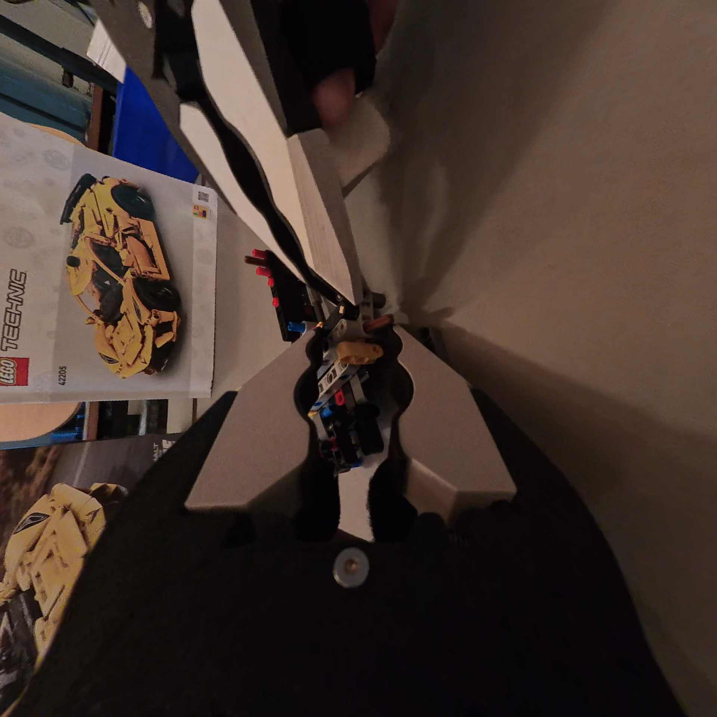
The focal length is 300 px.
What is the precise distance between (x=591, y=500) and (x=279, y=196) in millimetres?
145

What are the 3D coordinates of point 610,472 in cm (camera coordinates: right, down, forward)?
(7.5, 3.4, 9.0)

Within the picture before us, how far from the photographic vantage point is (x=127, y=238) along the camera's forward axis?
1.087 feet

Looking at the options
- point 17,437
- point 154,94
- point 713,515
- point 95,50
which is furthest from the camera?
point 95,50

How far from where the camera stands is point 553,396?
10.2cm

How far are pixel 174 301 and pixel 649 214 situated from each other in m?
0.395

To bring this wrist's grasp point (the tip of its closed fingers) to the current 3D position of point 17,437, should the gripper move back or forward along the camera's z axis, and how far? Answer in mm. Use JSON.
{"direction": "forward", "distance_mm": 144}

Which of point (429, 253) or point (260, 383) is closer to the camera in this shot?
point (260, 383)

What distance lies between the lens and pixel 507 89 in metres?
0.120

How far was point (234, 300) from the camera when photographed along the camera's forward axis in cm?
32.6

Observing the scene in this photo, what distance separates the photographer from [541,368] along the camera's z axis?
0.105 metres

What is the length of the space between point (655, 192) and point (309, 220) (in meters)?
0.106

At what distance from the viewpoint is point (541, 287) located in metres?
0.107

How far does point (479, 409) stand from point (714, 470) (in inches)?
2.23

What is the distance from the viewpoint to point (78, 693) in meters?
0.038

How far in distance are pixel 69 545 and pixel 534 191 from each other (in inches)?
19.40

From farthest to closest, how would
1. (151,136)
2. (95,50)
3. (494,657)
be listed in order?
(95,50) > (151,136) > (494,657)

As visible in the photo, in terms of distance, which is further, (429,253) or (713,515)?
(429,253)

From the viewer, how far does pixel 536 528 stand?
0.194ft

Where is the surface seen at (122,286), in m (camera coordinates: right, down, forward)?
(-0.251, -0.076, 0.320)

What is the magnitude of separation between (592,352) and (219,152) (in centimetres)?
15.4

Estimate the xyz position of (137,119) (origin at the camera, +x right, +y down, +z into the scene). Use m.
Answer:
(-0.274, -0.296, 0.373)

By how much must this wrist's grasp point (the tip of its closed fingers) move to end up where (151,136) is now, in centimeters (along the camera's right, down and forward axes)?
(-27.4, -27.9, 24.5)

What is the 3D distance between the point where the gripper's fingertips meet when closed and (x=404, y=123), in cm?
11.4

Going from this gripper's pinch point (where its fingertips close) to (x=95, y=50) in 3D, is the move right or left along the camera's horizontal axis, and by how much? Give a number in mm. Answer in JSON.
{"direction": "left", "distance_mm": 373}

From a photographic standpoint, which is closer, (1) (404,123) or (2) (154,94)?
(2) (154,94)

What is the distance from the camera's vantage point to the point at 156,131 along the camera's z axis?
39.3 centimetres
